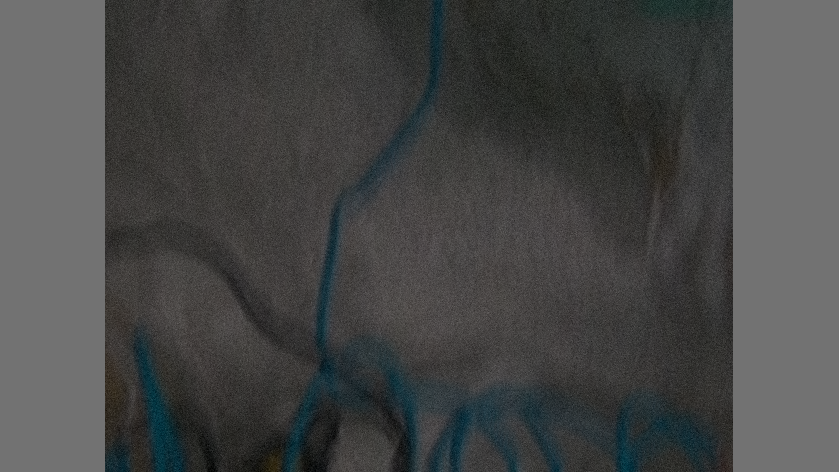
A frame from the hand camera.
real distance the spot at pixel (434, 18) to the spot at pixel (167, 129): 2.9 inches
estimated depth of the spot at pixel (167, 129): 7.3 inches
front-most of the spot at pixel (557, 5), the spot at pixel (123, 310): The spot at pixel (123, 310)
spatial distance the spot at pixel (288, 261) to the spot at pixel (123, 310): 1.4 inches
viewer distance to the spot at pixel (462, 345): 8.4 inches
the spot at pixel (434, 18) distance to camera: 8.5 inches
